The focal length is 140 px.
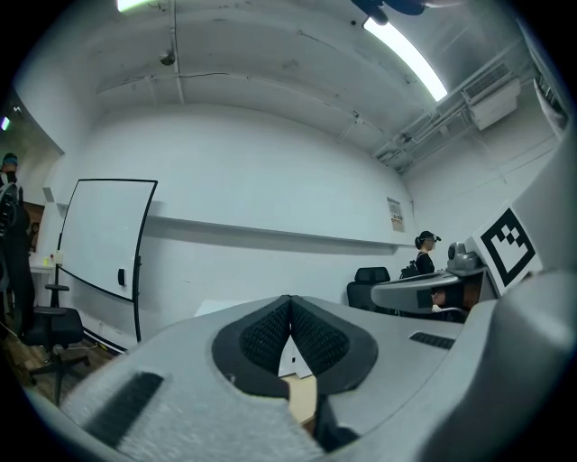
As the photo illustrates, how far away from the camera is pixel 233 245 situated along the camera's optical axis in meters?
1.124

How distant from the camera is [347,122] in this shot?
1.515 meters

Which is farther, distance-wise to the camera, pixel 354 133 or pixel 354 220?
pixel 354 133

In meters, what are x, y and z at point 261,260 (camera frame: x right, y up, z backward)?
(-0.249, -0.276, -1.170)

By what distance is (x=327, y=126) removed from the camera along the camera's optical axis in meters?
1.636

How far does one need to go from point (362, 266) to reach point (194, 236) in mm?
1822

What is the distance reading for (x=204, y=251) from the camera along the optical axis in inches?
40.74

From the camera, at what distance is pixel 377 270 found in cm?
117.3

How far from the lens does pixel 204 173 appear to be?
104.2 cm

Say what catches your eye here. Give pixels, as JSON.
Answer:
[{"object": "microwave", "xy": [293, 361]}]

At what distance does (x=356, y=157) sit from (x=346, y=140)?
0.331 meters

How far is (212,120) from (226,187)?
0.960m

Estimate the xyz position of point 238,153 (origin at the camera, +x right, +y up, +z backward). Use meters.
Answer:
(-0.497, 0.740, -1.190)

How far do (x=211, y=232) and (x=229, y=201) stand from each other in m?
0.315

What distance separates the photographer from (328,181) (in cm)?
146.8

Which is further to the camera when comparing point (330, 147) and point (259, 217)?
point (330, 147)

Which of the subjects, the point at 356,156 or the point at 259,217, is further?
the point at 356,156

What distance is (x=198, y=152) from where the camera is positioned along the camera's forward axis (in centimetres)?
106.2
